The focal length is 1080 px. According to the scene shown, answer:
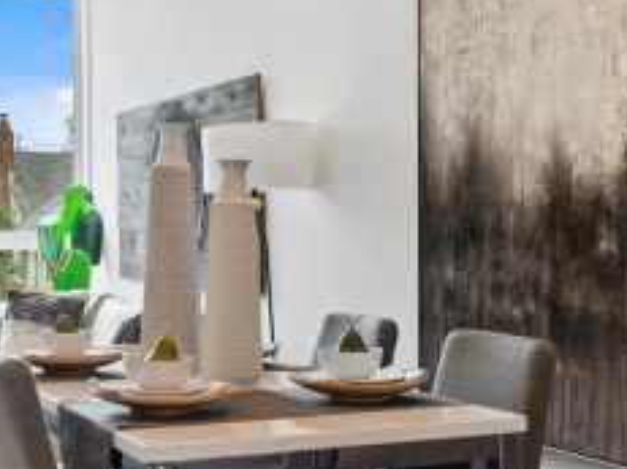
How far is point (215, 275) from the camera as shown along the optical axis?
2309mm

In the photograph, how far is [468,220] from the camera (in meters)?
3.35

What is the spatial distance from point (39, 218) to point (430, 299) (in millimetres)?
3780

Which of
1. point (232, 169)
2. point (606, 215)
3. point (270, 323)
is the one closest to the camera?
point (232, 169)

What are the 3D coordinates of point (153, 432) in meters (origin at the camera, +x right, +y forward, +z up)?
(-0.27, 1.83, -0.34)

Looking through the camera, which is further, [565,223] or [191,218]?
[565,223]

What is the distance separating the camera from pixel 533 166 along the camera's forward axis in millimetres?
3119

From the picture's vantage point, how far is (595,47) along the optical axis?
292 cm

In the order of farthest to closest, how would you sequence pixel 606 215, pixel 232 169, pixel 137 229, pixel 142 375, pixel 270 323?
pixel 137 229 > pixel 270 323 > pixel 606 215 > pixel 232 169 > pixel 142 375

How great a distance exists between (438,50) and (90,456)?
1.98 m

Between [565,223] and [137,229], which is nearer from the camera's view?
[565,223]

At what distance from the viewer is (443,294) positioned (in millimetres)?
3465

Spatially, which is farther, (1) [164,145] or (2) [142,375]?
(1) [164,145]

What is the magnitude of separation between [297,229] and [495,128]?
4.30ft

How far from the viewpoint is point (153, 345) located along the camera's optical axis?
7.15ft

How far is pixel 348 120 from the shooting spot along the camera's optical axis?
4.01 meters

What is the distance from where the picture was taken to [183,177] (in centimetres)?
236

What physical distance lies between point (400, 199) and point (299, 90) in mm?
787

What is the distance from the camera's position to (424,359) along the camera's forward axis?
141 inches

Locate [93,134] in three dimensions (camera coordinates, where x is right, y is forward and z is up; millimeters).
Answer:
(-1362, 6613, 624)

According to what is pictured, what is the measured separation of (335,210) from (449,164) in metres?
0.78

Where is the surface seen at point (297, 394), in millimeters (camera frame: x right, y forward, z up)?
(-37, 2281, -334)

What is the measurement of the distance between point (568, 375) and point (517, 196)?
0.52 meters
